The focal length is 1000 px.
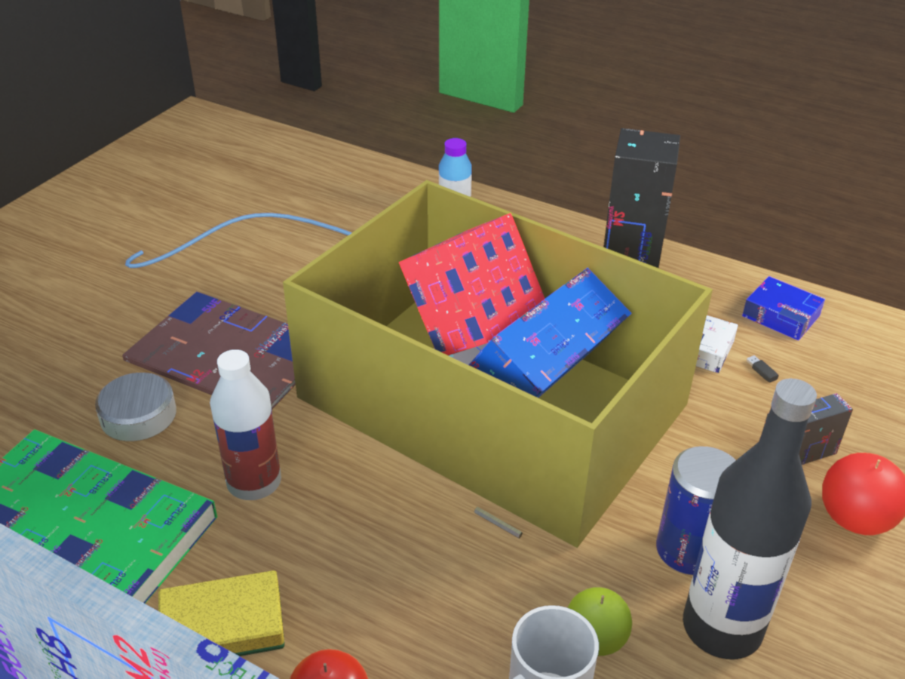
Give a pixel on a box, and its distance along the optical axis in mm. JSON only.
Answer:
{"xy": [641, 194], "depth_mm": 1245}

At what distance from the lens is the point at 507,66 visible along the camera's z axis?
3.430 metres

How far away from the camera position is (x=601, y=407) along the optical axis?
117.4 centimetres

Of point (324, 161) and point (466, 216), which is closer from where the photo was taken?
point (466, 216)

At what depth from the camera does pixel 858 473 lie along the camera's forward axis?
1001 mm

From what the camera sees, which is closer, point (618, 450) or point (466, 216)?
point (618, 450)

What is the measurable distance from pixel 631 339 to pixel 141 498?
0.571m

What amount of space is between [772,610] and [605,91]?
3006mm

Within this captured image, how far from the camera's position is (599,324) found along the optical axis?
1.095 metres

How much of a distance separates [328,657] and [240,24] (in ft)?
12.050

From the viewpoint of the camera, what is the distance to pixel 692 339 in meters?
1.085

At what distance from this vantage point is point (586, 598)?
909mm

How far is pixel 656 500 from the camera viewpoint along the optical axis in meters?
1.069

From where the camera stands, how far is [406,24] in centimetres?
410.8

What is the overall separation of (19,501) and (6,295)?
16.01 inches

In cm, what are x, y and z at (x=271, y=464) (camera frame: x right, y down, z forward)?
(-18.9, 13.1, 105.0)

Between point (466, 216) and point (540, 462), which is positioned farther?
point (466, 216)

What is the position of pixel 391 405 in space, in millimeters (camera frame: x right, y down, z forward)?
(-65, 71, 1079)
